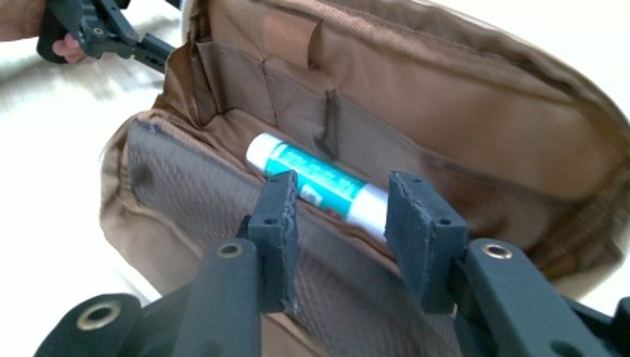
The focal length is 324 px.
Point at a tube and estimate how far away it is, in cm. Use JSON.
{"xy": [320, 182], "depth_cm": 17.5}
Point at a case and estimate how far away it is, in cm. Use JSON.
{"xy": [446, 112], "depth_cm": 12.1}
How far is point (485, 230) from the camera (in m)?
0.133
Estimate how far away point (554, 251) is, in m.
0.114
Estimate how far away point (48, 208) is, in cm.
20.3
